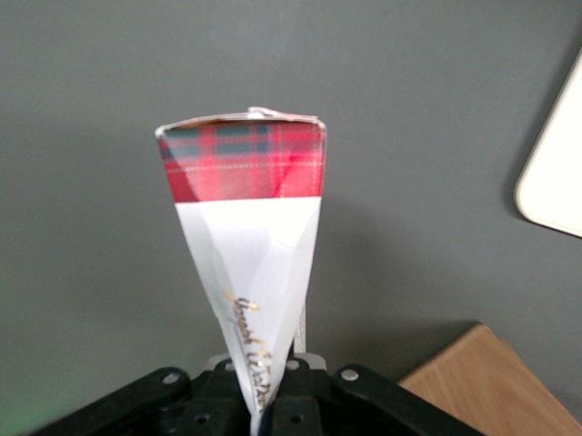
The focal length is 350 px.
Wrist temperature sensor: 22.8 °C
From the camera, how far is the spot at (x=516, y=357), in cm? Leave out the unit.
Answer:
35.2
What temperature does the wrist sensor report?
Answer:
22.8 °C
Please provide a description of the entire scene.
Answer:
A tapering white package with a red and green plaid band across its top and gold script lettering lower down stands at the black gripper in front of a plain grey surface. A wooden object with a light brown grain is partly visible at the lower right. The rounded corner of a white object enters the view at the upper right.
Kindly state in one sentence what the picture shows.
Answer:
The picture shows a white package with a plaid top at a black robotic gripper, against a grey background with parts of a wooden object and a white object at the right.
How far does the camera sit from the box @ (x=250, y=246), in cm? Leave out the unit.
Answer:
10.0
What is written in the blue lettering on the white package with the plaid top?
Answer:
The lettering is gold, not blue.
